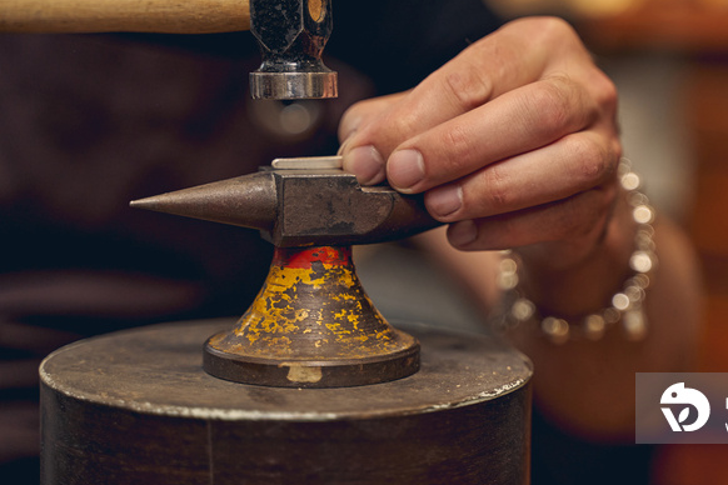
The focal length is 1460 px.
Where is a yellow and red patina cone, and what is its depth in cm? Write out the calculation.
Location: (312, 329)
Opposite edges: (207, 341), (414, 339)
Size in the image = sqrt((414 - 207)**2 + (341 - 339)**2) = 207 px
True size ~ 6.4 cm
Depth = focal length * true size / size in the image = 1460 * 6.4 / 207 = 45.1 cm
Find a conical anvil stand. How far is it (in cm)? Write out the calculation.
Location: (307, 276)
Opposite edges: (277, 161), (339, 384)
Size in the image = sqrt((339 - 277)**2 + (384 - 161)**2) = 231 px
True size ~ 7.1 cm
Depth = focal length * true size / size in the image = 1460 * 7.1 / 231 = 44.9 cm
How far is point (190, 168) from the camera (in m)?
0.68
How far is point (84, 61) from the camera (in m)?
0.64
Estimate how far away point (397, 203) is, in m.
0.46
